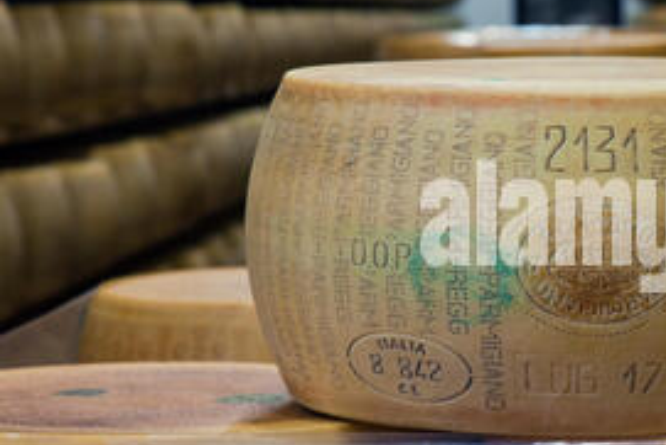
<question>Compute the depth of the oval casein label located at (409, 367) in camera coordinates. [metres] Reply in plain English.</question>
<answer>The camera depth at the oval casein label located at (409, 367) is 1.88 meters.</answer>
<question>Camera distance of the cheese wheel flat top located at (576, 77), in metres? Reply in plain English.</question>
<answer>The cheese wheel flat top located at (576, 77) sits 1.99 meters from the camera.</answer>
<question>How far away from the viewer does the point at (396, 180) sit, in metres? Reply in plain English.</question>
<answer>In this image, the depth of the point at (396, 180) is roughly 1.86 meters.</answer>
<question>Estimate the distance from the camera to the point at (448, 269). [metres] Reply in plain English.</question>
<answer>The distance from the camera to the point at (448, 269) comes out to 1.84 meters.</answer>
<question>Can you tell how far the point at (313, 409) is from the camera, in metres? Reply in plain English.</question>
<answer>Along the camera's viewing axis, the point at (313, 409) is 1.97 meters out.</answer>
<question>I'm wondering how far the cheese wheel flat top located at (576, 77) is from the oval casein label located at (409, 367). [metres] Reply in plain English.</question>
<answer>As the crow flies, the oval casein label located at (409, 367) to the cheese wheel flat top located at (576, 77) is 0.25 meters.</answer>
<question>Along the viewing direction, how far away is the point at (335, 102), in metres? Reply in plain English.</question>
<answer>Looking through the camera, the point at (335, 102) is about 1.92 meters away.</answer>
